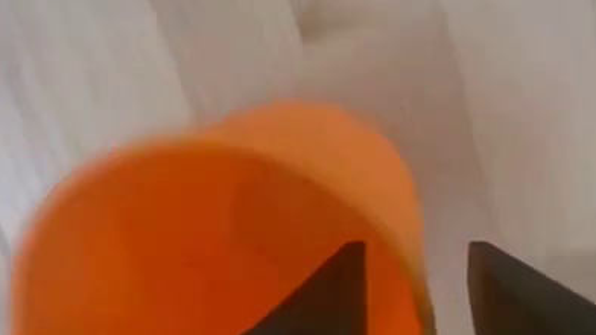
Report the depth value at the small orange cup. I need it in inches. No need to be exact. 6 inches
Is the small orange cup leftward or rightward of the gripper? Left
